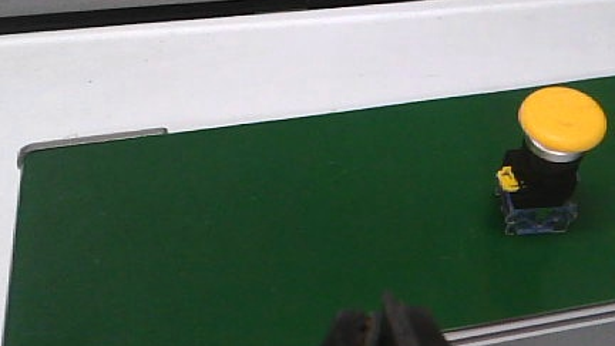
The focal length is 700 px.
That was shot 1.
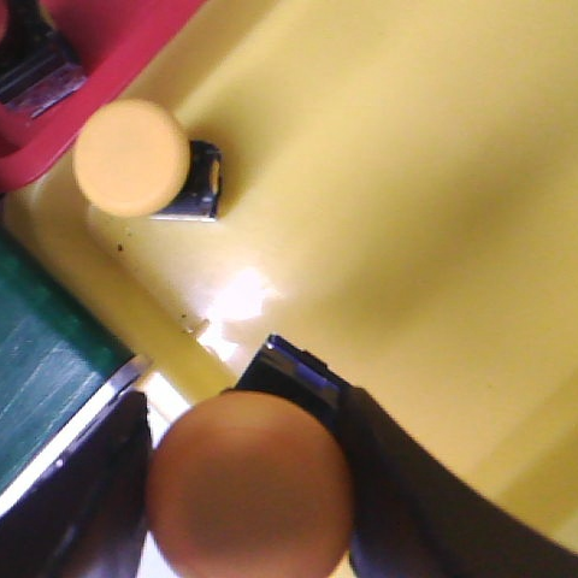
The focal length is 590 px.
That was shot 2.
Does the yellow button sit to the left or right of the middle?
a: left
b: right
a
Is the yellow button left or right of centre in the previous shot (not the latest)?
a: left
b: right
b
